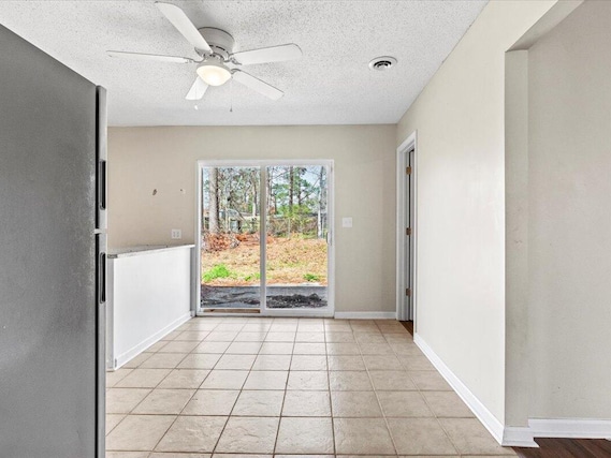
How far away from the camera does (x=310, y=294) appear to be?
443cm

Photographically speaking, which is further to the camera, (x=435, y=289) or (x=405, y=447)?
(x=435, y=289)

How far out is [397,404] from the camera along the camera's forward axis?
2177 millimetres

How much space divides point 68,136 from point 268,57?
1493 mm

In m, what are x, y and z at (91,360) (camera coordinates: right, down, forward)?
(-0.68, 0.42, 1.13)

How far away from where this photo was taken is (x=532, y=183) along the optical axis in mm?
1820

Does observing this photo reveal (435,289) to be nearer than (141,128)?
Yes

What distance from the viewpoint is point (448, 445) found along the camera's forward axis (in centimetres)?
177

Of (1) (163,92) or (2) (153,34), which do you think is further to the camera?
(1) (163,92)

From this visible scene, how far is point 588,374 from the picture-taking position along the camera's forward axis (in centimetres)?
183

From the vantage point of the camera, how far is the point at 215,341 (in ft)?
11.2

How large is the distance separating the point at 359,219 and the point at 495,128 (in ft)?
8.22

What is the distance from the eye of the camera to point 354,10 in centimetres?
203

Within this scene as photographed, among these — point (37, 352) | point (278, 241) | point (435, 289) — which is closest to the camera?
point (37, 352)

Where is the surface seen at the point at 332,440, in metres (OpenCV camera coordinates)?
(0.14, 1.09, 1.82)

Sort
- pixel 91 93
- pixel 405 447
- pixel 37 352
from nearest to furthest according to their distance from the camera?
pixel 37 352
pixel 91 93
pixel 405 447

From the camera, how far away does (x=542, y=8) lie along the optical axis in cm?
149

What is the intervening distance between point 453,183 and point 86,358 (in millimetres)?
2353

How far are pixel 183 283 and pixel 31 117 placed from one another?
344 cm

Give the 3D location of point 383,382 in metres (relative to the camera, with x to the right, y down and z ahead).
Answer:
(0.56, 1.09, 2.50)

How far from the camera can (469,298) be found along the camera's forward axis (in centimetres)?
222

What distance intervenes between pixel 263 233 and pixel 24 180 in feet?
11.7

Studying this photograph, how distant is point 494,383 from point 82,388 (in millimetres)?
1895
